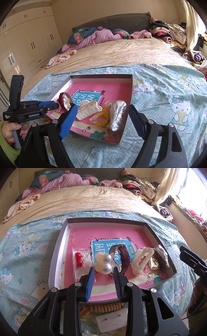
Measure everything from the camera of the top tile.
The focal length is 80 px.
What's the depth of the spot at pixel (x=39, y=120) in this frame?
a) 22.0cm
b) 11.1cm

a

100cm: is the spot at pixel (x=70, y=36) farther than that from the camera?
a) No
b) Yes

b

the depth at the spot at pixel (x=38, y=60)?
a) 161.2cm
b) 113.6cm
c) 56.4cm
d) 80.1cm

a

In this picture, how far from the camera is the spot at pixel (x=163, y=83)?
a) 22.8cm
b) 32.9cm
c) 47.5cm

a

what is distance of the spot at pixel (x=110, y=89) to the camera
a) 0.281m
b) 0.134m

a

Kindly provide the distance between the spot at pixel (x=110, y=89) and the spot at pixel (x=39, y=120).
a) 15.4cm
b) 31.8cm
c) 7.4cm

b

